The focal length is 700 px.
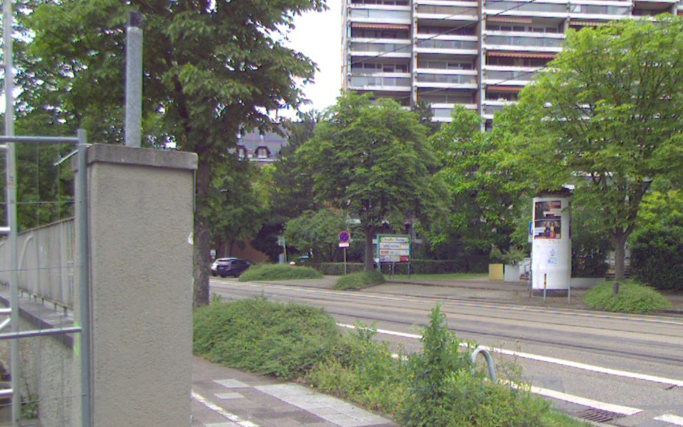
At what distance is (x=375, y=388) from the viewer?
7900 mm

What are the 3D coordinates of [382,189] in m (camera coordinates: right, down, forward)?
(2.32, -1.27, 38.77)

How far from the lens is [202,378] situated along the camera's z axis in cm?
893

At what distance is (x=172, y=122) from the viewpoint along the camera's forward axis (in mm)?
14643

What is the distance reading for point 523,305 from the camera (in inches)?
851

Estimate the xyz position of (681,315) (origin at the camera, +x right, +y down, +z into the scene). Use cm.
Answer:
(896, 256, 1789)

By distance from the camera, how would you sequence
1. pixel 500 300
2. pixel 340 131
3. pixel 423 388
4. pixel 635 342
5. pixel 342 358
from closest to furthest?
pixel 423 388, pixel 342 358, pixel 635 342, pixel 500 300, pixel 340 131

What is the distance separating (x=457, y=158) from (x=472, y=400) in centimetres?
4435

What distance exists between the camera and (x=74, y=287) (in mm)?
3404

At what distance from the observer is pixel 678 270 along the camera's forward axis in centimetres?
2781

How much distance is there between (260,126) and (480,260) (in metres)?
38.5

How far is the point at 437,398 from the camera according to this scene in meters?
6.56

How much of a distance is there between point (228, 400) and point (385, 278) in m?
33.1

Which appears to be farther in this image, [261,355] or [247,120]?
[247,120]

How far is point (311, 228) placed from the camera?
188 feet

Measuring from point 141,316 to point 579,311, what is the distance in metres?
17.5

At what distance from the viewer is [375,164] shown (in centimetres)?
3840

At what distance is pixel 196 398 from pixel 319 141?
3239cm

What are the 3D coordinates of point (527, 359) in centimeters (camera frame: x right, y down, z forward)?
(296, 222, 1090)

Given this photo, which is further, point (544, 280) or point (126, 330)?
point (544, 280)

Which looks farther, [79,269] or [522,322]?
[522,322]

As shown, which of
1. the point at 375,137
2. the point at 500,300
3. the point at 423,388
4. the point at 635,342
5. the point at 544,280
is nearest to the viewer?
the point at 423,388

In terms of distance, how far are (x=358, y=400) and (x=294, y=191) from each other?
2289 inches
